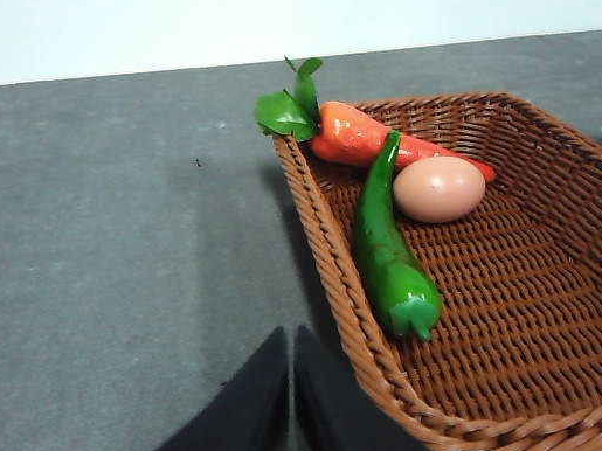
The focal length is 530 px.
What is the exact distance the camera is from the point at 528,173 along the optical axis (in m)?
0.38

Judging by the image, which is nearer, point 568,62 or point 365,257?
point 365,257

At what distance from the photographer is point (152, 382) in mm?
274

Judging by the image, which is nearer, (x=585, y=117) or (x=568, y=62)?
(x=585, y=117)

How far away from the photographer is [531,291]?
30.7 centimetres

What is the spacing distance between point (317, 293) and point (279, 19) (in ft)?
1.65

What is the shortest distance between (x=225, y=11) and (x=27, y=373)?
54.8 centimetres

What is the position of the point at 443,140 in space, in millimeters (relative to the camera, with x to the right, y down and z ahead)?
(115, -69, 431)

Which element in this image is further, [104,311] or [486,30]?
[486,30]

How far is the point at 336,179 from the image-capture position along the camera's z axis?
40.8 cm

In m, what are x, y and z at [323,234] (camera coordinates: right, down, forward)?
(0.011, 0.004, 0.267)

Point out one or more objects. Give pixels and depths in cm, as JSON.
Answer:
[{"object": "carrot", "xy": [359, 137], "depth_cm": 36.8}, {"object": "egg", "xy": [437, 188], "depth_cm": 33.9}, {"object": "green pepper", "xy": [388, 248], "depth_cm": 29.0}]

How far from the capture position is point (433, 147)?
0.39 metres

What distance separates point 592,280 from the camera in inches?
12.31

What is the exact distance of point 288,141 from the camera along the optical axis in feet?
1.17

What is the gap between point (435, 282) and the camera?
31.6 centimetres

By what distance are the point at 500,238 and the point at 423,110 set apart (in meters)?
0.13

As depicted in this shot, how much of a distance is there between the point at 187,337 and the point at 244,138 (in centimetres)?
27.1
